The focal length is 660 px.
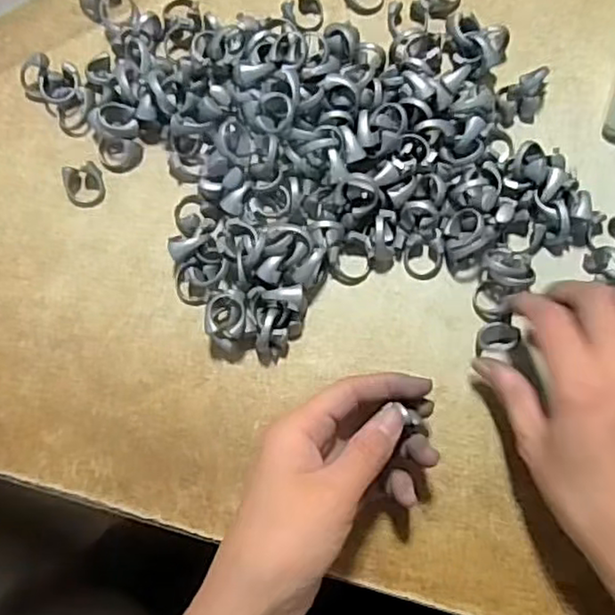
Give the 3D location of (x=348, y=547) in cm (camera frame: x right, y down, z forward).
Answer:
(2.1, 12.2, 33.2)

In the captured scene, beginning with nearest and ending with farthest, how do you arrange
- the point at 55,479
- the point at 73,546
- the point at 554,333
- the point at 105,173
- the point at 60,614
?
the point at 554,333
the point at 55,479
the point at 105,173
the point at 60,614
the point at 73,546

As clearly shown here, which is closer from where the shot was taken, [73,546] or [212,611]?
[212,611]

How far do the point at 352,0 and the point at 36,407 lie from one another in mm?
308

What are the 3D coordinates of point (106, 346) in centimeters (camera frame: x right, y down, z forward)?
(-11.2, 2.2, 36.5)

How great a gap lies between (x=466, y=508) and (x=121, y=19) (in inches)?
13.88

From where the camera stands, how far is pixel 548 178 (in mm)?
367

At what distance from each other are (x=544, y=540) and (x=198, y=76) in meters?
0.319

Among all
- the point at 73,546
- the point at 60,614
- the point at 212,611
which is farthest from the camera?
the point at 73,546

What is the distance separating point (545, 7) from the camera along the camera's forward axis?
1.365 feet

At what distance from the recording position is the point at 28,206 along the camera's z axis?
386mm

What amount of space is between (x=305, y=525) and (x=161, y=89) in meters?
0.245

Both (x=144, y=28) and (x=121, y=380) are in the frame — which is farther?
(x=144, y=28)

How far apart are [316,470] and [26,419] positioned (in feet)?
0.565

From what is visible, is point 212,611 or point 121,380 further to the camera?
point 121,380

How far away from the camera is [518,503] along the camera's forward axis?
1.123 ft

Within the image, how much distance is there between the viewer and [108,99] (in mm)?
395

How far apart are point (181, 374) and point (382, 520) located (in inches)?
5.20

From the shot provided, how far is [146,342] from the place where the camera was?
0.365 meters

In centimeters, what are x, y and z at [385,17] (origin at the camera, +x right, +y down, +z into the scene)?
(4.8, -17.9, 41.0)

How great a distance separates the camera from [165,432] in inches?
13.86

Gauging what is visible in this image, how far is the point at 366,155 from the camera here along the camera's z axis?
37.1cm

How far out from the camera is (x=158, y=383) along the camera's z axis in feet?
1.177
